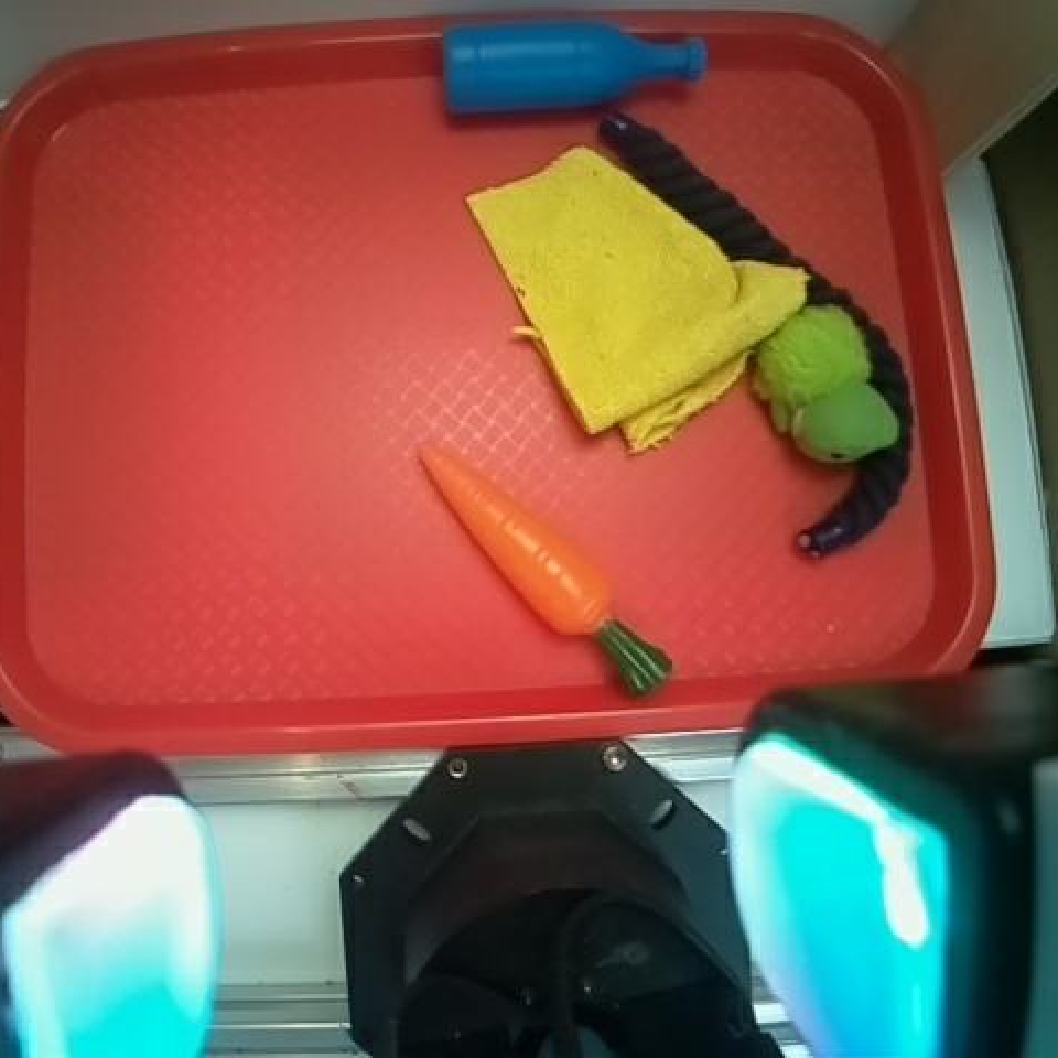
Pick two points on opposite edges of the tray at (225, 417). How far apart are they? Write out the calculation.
Actual size ≈ 24.5 cm
Edges: (452, 121), (491, 741)
Size in pixels = √((491 - 452)² + (741 - 121)²) = 621 px
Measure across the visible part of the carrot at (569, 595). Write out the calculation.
Actual size ≈ 12.4 cm
Edges: (422, 448), (660, 687)
Size in pixels = √((660 - 422)² + (687 - 448)²) = 337 px
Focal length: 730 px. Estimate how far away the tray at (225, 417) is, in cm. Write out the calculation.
Depth = focal length × actual size / size in pixels = 730 × 24.5 / 621 = 28.8 cm
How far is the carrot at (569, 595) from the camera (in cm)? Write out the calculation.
Depth = focal length × actual size / size in pixels = 730 × 12.4 / 337 = 26.9 cm
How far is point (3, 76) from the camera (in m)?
0.284
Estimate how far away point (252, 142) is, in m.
0.289
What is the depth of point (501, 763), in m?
0.257
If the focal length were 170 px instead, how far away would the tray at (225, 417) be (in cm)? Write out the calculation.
Depth = focal length × actual size / size in pixels = 170 × 24.5 / 621 = 6.7 cm
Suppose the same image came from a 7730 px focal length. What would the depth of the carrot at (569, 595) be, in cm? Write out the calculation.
Depth = focal length × actual size / size in pixels = 7730 × 12.4 / 337 = 284.4 cm
